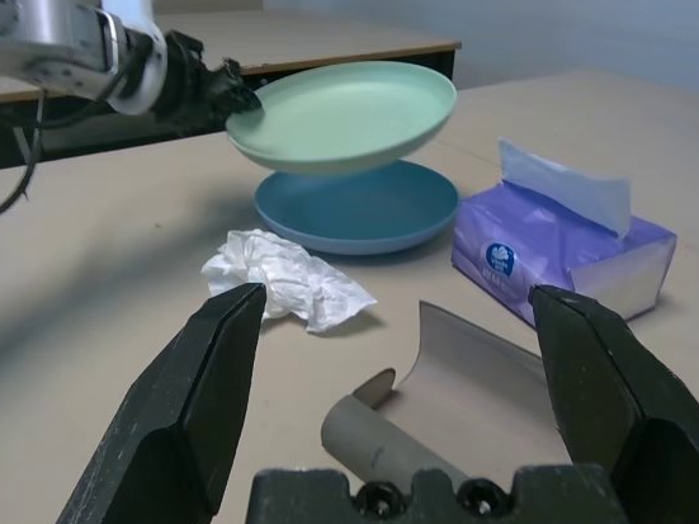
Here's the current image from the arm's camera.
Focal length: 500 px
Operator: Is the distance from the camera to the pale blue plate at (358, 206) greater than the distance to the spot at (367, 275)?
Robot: yes
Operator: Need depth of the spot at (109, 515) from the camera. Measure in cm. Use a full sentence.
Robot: The spot at (109, 515) sits 6.4 cm from the camera.
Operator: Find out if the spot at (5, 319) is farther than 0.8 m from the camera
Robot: no
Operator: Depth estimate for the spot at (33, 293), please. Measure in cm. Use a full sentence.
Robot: Along the camera's viewing axis, the spot at (33, 293) is 35.9 cm out.
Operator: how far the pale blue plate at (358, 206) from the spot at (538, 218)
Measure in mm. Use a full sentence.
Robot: The estimated distance from the spot at (538, 218) to the pale blue plate at (358, 206) is 186 mm.
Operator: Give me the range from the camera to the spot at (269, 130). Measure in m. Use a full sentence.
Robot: The spot at (269, 130) sits 0.438 m from the camera.
